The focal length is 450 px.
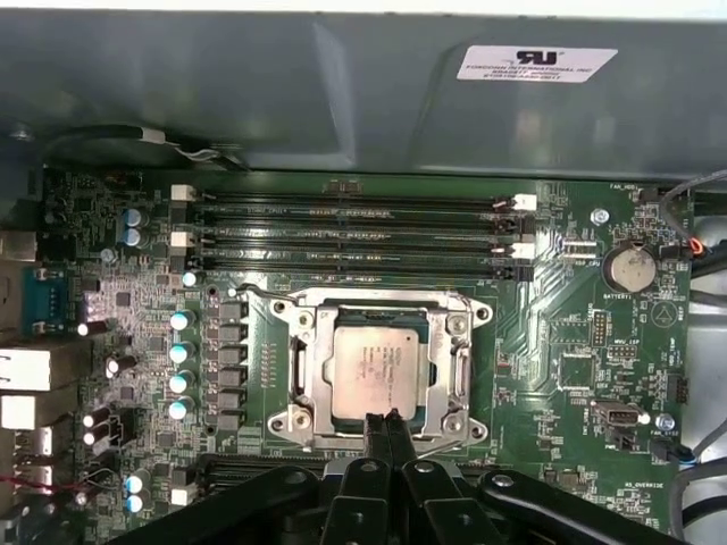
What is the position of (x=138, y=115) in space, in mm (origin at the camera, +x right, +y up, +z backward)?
(-76, 57, -152)

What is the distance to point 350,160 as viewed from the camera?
196mm

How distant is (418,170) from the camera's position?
0.683 feet

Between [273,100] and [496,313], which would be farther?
[496,313]

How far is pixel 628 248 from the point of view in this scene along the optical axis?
20.3 centimetres

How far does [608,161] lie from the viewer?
0.183m

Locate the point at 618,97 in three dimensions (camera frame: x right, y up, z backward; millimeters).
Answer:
(66, 47, -115)

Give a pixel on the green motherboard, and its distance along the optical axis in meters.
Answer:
[557, 353], 0.211 meters

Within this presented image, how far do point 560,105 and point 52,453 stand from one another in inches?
9.76

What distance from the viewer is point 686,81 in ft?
0.345

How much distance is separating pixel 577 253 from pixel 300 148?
5.33 inches

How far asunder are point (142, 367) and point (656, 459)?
0.250 meters

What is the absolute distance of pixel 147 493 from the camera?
21.7cm

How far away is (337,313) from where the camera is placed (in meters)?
0.207

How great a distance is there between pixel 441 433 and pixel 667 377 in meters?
0.111

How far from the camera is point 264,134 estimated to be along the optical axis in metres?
0.170

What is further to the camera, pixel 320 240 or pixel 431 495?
pixel 320 240

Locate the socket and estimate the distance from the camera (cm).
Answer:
(298, 376), 20.9 cm

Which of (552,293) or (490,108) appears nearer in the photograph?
(490,108)
